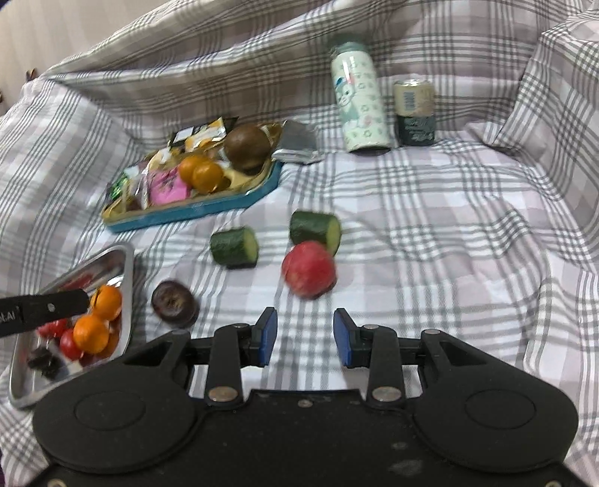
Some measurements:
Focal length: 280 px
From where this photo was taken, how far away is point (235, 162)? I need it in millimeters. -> 338 mm
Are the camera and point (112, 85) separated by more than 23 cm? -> yes
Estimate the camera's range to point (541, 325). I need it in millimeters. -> 132 mm
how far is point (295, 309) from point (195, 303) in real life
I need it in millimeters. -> 90 mm
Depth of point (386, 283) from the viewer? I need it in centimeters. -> 21.2 cm
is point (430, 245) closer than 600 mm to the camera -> yes
